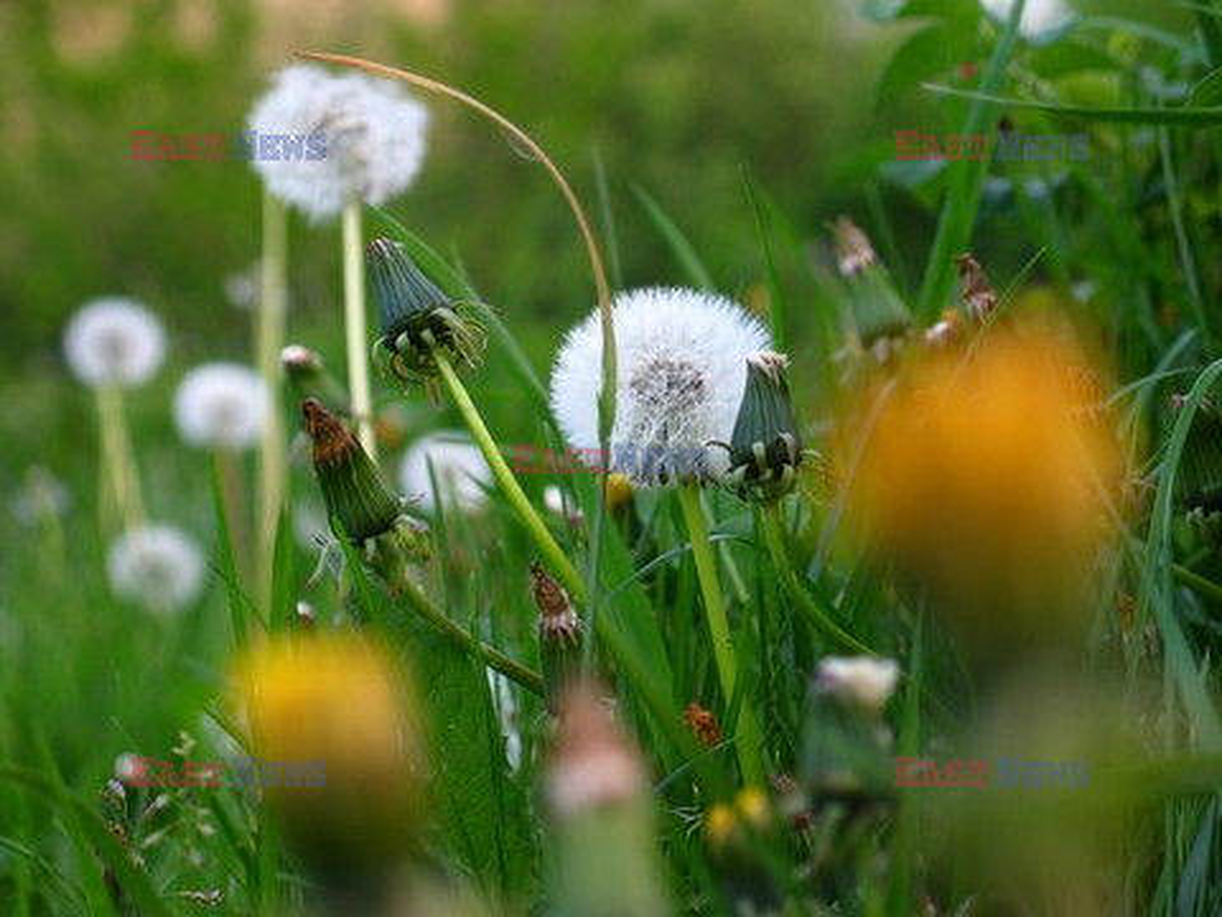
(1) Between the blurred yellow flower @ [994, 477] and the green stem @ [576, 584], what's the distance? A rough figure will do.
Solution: About 0.13 m.
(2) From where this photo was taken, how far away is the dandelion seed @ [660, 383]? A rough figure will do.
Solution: About 0.47 m.
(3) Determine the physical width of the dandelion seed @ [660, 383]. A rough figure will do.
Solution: About 0.04 m.
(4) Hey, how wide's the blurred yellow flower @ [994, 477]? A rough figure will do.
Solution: About 0.04 m.
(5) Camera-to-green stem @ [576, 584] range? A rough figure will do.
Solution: About 0.44 m.
